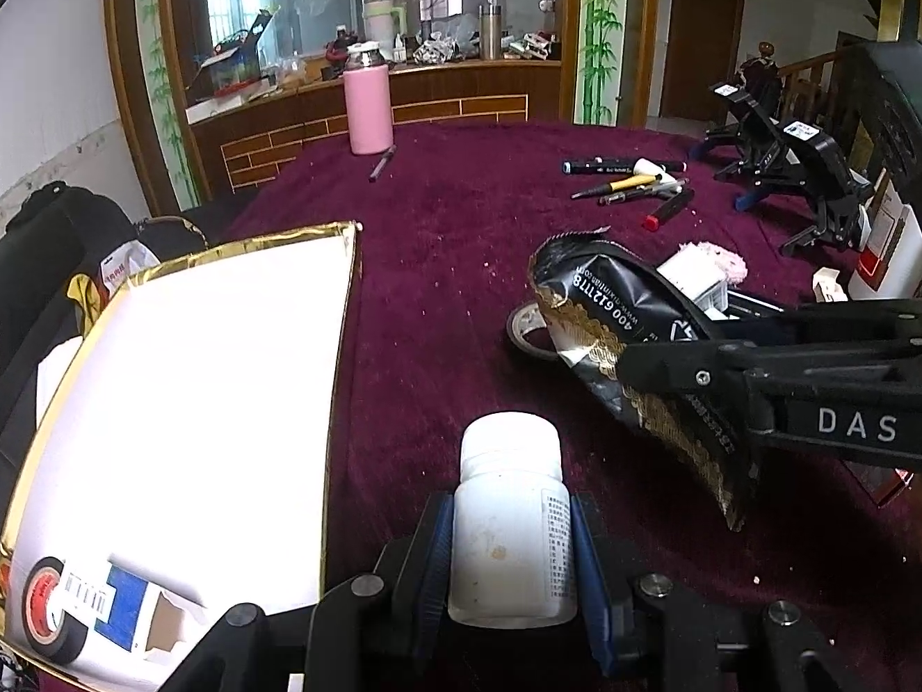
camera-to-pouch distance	15.7 centimeters.
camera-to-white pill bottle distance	10.4 centimeters.
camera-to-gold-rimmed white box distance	21.0 centimeters.
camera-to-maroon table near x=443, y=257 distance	33.7 centimeters.
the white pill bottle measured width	3.1 centimeters.
